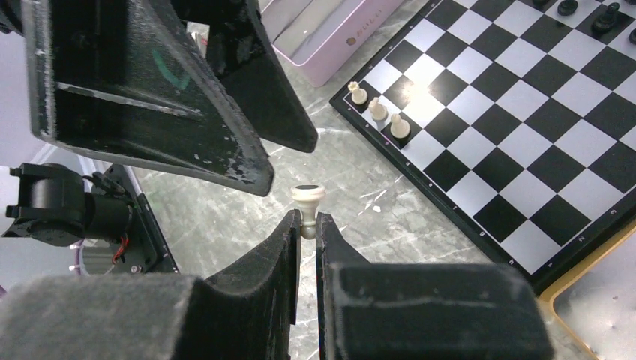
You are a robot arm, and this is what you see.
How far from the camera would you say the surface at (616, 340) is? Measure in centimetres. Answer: From where the picture was taken, the surface at (616, 340) is about 24.9 centimetres away.
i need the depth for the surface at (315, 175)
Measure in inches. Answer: The surface at (315, 175) lies at roughly 15.3 inches from the camera.
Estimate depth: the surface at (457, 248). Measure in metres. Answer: The estimated depth of the surface at (457, 248) from the camera is 0.310 metres.
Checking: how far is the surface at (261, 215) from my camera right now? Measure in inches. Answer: Measured from the camera, the surface at (261, 215) is 15.9 inches away.
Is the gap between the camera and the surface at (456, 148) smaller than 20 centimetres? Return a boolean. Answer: False
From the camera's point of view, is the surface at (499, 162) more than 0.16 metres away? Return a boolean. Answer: True
